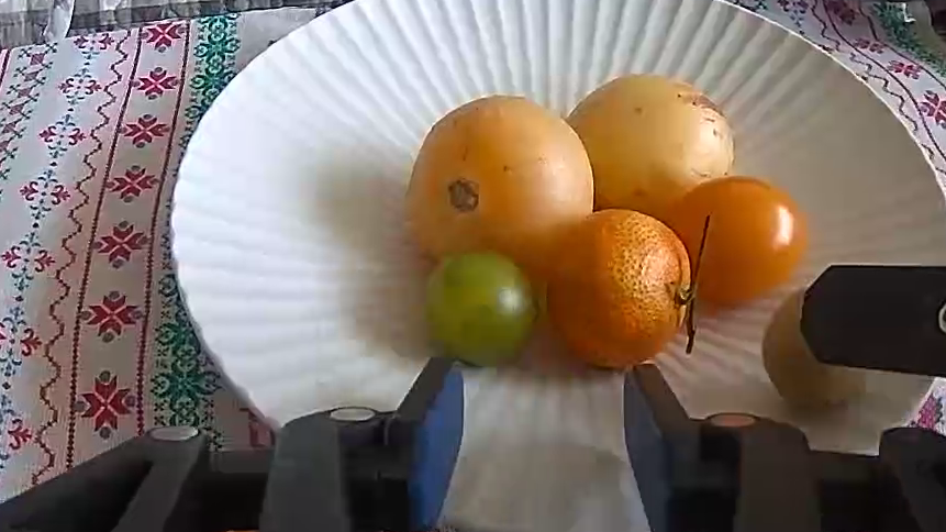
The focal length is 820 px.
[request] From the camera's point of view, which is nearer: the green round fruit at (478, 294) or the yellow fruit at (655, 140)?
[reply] green round fruit
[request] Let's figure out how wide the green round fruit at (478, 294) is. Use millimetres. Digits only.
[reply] 26
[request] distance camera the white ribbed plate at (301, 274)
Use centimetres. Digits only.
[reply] 20.0
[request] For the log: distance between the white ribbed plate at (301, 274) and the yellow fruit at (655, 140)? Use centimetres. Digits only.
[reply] 10.1
